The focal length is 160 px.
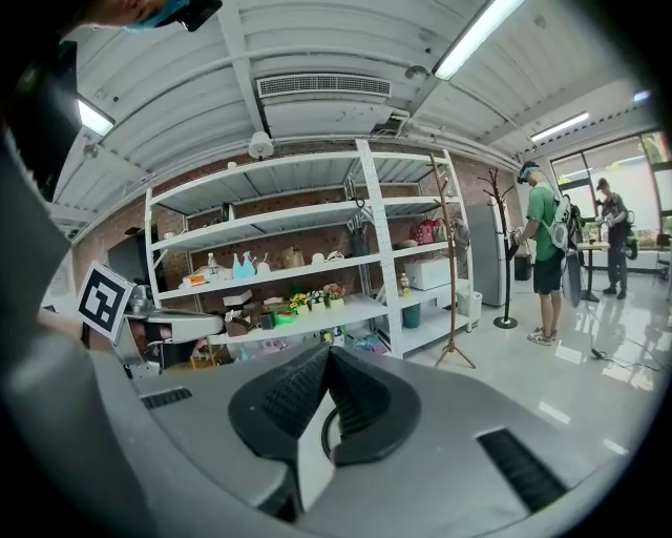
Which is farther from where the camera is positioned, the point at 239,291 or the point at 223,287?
the point at 239,291

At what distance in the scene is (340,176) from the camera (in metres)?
1.46

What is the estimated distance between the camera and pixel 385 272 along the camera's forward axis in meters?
1.18

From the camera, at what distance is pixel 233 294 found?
1628mm

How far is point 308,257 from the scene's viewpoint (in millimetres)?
1740

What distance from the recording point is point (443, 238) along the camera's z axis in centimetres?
132.0

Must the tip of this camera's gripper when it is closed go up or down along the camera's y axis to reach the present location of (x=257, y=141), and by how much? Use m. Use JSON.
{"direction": "up", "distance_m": 1.088}

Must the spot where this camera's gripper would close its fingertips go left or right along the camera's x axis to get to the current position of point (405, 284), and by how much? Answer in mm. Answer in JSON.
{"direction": "right", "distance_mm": 640}

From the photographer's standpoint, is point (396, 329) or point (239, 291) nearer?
point (396, 329)

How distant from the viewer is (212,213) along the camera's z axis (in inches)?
59.39

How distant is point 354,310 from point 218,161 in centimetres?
232.8

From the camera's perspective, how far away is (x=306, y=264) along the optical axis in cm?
174.0

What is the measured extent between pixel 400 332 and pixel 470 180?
2.95m

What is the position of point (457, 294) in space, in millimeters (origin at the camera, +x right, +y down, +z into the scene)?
(1486, 292, 1611)

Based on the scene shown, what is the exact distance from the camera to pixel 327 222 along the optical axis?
1.57 meters

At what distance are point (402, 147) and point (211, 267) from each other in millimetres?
2717

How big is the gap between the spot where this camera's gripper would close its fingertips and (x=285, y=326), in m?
1.18

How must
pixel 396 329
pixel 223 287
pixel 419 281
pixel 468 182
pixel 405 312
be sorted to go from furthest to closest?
pixel 468 182
pixel 405 312
pixel 419 281
pixel 396 329
pixel 223 287

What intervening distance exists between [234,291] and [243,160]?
1.57 metres

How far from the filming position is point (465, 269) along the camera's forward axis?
6.378ft

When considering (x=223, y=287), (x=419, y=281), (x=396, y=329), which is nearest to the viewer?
(x=223, y=287)

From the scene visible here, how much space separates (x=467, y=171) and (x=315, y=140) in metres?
2.65

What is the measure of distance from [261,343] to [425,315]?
6.419 feet

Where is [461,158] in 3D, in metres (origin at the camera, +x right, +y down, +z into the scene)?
(2.281, -2.002, 2.014)

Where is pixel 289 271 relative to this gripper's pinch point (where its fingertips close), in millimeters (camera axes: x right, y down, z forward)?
(-299, -44, 968)

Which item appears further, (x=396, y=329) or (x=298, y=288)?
(x=298, y=288)

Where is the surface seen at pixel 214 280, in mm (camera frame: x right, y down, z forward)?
(-894, 72, 1033)
